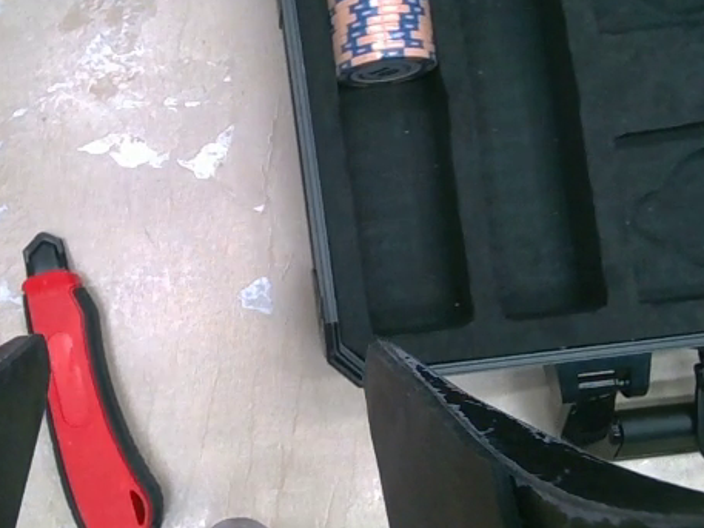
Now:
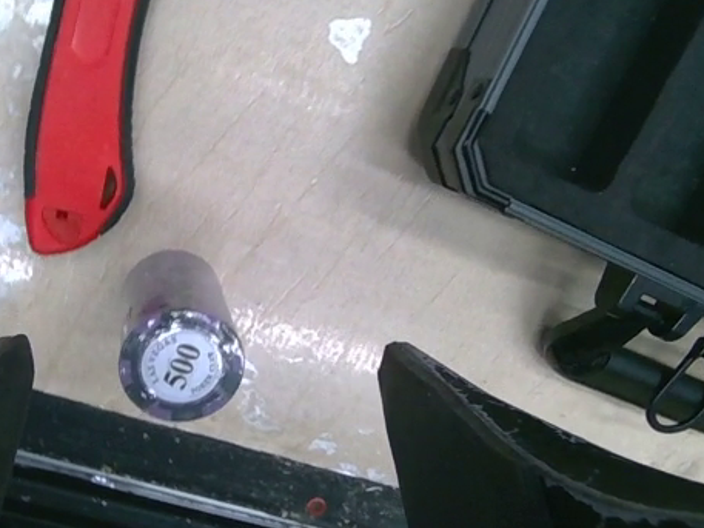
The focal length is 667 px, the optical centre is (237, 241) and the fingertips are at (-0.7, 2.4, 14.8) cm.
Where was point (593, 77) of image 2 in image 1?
[420, 231]
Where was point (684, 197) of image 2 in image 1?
[570, 268]
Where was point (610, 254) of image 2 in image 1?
[517, 363]
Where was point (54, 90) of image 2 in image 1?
[67, 456]
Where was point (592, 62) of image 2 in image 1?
[412, 221]
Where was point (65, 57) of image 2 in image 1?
[63, 430]
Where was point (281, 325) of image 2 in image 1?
out of view
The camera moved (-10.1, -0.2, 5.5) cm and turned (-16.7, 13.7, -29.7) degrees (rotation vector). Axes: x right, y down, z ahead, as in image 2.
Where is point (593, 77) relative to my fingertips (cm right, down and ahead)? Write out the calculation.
Same point in image 1: (420, 231)
Lens distortion: small
With the camera's turn undone = (420, 231) rotated by (16.7, -13.7, 29.7) degrees = (296, 95)
Disparity in x = 296 − 593 = -297 px
Pixels from centre = 296 − 237 = 59 px
Depth = (focal length × move right − pixels from centre × move ahead) ÷ disparity = (667 × (-10.1) − 59 × 5.5) ÷ (-297) = (-6736.7 − 324.5) ÷ (-297) = -7061.2 ÷ (-297) = 23.8 cm
Right of the camera = (x − centre x) × depth ÷ focal length = (593 − 237) × 23.8 ÷ 667 = 12.7 cm
Down from the camera = (y − centre y) × depth ÷ focal length = (77 − 241) × 23.8 ÷ 667 = -5.9 cm
Offset = (right, down, depth) − fingertips = (12.7, -5.9, 23.8) − (-0.7, 2.4, 14.8) = (13.4, -8.3, 9.0) cm
Would the fingertips close on that exact spot? no
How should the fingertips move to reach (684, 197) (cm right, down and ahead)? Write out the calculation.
Same point in image 1: (570, 268)
Lens distortion: small
With the camera's turn undone = (570, 268) rotated by (16.7, -13.7, 29.7) degrees = (390, 196)
Disparity in x = 390 − 684 = -294 px
Pixels from centre = 390 − 237 = 153 px
Depth = (focal length × move right − pixels from centre × move ahead) ÷ disparity = (667 × (-10.1) − 153 × 5.5) ÷ (-294) = (-6736.7 − 841.5) ÷ (-294) = -7578.2 ÷ (-294) = 25.8 cm
Right of the camera ≈ 17.5 cm
Down from the camera ≈ -1.7 cm
Offset = (right, down, depth) − fingertips = (17.5, -1.7, 25.8) − (-0.7, 2.4, 14.8) = (18.2, -4.1, 11.0) cm
Would the fingertips close on that exact spot? no
